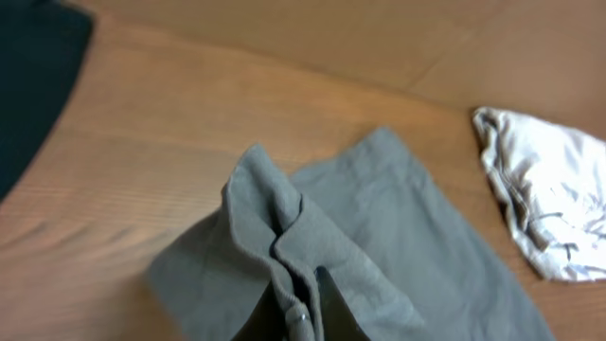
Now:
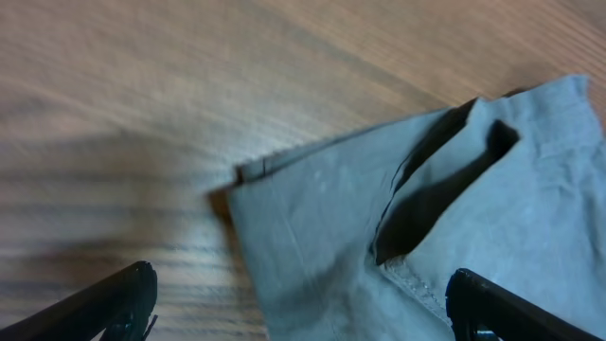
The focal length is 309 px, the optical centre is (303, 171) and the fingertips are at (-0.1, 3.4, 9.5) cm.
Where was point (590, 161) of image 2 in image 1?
[408, 167]
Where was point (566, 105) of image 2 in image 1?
[381, 143]
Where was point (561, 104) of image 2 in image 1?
[378, 143]
